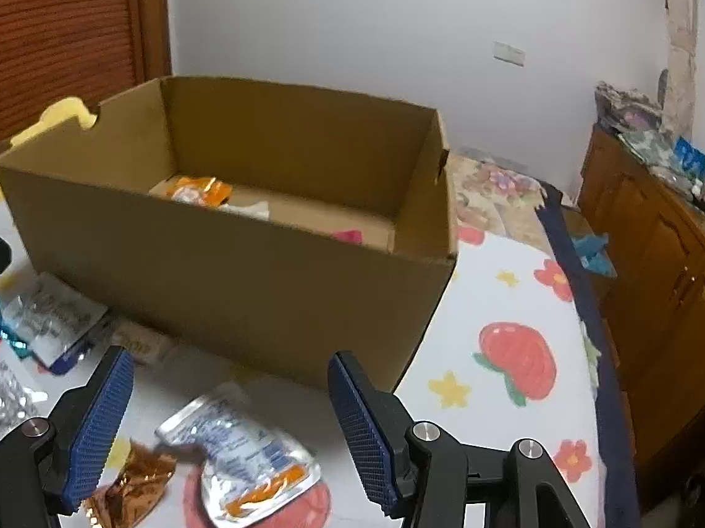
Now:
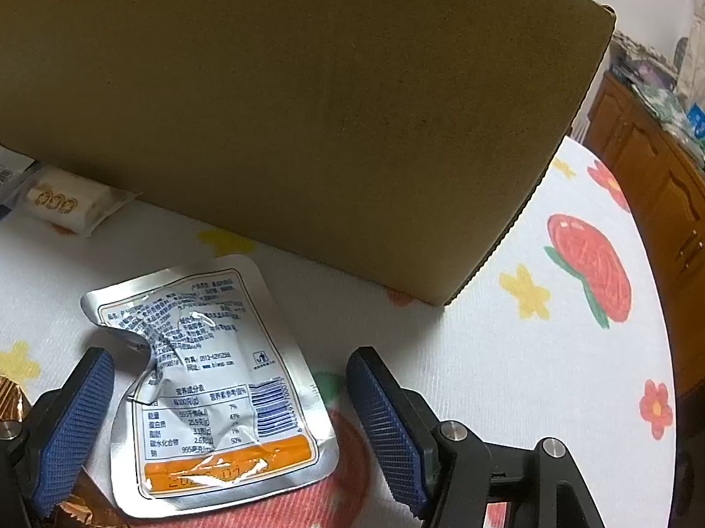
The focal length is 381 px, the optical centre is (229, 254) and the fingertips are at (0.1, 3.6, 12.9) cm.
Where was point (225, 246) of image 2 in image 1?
[243, 375]
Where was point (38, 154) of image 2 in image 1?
[109, 303]
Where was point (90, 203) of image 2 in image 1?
[158, 347]
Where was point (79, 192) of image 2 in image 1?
[149, 340]
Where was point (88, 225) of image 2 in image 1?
[158, 361]
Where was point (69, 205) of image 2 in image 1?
[144, 348]
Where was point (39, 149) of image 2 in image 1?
[109, 299]
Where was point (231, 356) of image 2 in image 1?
[246, 437]
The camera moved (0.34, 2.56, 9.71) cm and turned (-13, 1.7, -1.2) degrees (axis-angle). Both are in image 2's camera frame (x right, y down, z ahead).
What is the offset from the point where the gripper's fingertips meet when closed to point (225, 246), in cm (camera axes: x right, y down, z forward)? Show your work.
In image 1: (243, 375)
Lens distortion: too large to triangulate
Depth by eye ≈ 15.1 cm
Right of the camera = (x - centre x) · depth / focal length = (225 - 229) · 15.1 / 381 = -0.2 cm
Down from the camera = (y - centre y) · depth / focal length = (246 - 254) · 15.1 / 381 = -0.3 cm
From the fingertips = (right, down, depth) - fingertips = (-0.2, -0.3, 15.1) - (0.1, 3.6, 12.9) = (-0.3, -3.9, 2.2) cm
Would closing now pinch that exact spot? no
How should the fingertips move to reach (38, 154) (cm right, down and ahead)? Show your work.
In image 1: (109, 303)
Lens distortion: too large to triangulate
Depth by eye ≈ 17.4 cm
Right of the camera ≈ -9.8 cm
Down from the camera ≈ -5.1 cm
From the fingertips = (right, down, depth) - fingertips = (-9.8, -5.1, 17.4) - (0.1, 3.6, 12.9) = (-9.9, -8.7, 4.5) cm
Would closing now pinch that exact spot? no
